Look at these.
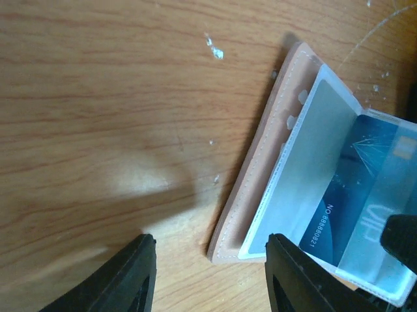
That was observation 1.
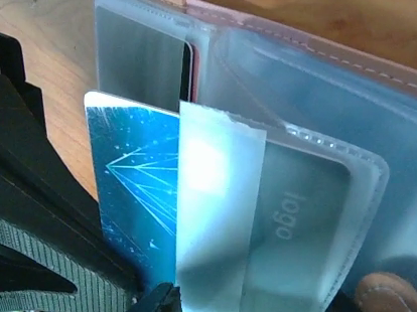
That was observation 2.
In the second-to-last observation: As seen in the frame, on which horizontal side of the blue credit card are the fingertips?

left

